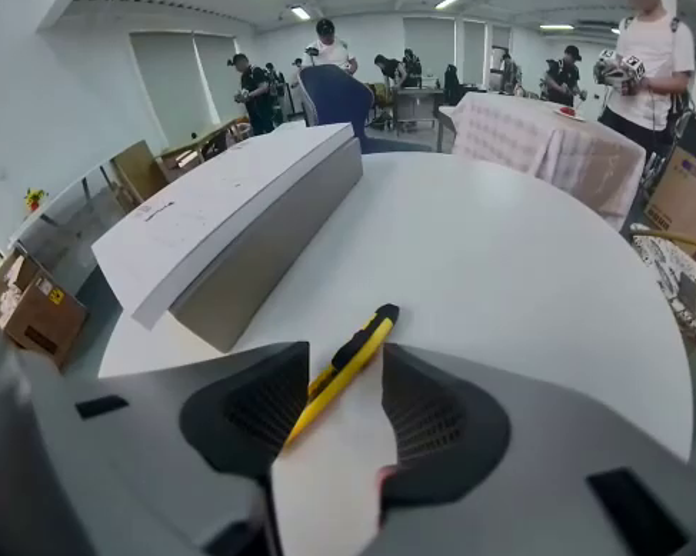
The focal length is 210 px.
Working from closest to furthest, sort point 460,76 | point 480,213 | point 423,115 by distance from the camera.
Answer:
point 480,213 → point 423,115 → point 460,76

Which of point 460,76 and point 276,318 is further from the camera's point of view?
point 460,76

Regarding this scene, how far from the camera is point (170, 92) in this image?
192.9cm

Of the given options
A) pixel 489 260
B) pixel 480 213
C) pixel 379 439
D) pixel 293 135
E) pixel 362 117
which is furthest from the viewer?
pixel 362 117

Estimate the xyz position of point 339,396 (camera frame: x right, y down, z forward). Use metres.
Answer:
(-0.004, 0.062, 0.108)

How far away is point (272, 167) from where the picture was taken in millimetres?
154

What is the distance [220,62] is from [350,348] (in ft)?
18.66

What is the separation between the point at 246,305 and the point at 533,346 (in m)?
0.18

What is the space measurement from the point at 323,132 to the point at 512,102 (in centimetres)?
106.1

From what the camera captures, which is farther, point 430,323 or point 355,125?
point 355,125

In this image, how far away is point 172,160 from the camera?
213.3cm

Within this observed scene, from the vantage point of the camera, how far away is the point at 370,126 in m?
3.42

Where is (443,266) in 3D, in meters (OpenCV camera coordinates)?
(0.070, -0.007, 0.150)

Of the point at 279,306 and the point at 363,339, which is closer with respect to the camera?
the point at 363,339

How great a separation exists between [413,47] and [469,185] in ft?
20.29

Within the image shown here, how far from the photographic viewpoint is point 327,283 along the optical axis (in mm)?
158

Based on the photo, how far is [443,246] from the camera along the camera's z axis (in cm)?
16.2

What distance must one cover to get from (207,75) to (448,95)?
15.801ft

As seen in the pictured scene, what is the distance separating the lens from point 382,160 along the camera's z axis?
27.7 cm

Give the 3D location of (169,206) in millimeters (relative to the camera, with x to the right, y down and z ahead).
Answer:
(-159, -57, 151)

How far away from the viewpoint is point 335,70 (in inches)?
27.05

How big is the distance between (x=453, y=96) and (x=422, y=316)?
5.15 metres

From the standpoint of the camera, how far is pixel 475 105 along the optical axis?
2.251 ft
